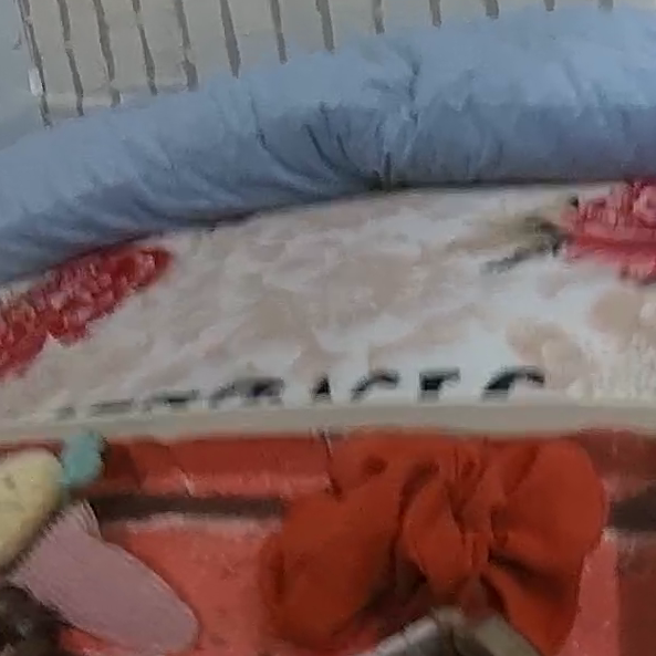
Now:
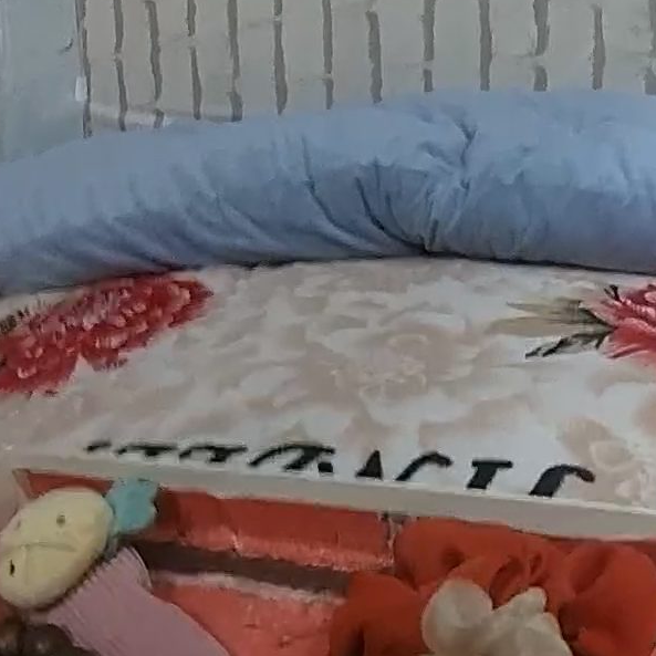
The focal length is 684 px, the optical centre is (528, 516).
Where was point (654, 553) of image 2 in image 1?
[592, 445]
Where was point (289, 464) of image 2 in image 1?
[239, 401]
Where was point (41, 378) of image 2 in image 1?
[12, 362]
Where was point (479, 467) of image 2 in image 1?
[426, 380]
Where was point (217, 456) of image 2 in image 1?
[173, 405]
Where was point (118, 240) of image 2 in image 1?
[81, 219]
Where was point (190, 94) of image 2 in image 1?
[143, 70]
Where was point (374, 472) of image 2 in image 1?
[322, 399]
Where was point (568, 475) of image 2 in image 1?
[517, 379]
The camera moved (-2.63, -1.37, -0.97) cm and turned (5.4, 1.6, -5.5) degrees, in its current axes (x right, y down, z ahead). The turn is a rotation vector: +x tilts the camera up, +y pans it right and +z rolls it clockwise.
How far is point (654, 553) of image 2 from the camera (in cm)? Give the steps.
Same point in image 1: (592, 445)
Lens distortion: small
Corrected for the turn = (592, 445) rotated by (-5.4, -1.6, 5.5) degrees = (576, 515)
Parallax in x = 576 − 654 = -78 px
Pixels from centre = 576 − 528 = 48 px
Depth = (focal length × move right − pixels from centre × move ahead) / parallax = (684 × (-2.63) − 48 × (-0.97)) / (-78) = (-1798.92 − (-46.56)) / (-78) = -1752.36 / (-78) = 22.5 cm
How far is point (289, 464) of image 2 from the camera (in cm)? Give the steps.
Same point in image 1: (239, 401)
Lens distortion: too large to triangulate
Depth ≈ 30.3 cm
